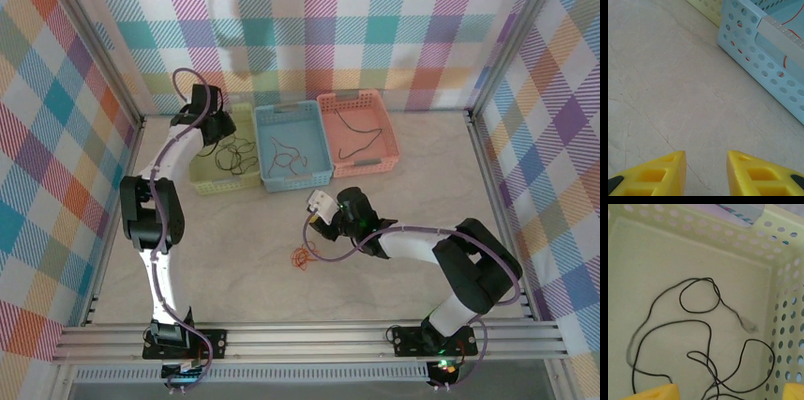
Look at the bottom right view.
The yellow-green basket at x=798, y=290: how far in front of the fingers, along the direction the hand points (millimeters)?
138 mm more.
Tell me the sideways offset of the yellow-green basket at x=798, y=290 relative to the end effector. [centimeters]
My estimate is 7.0 cm right.
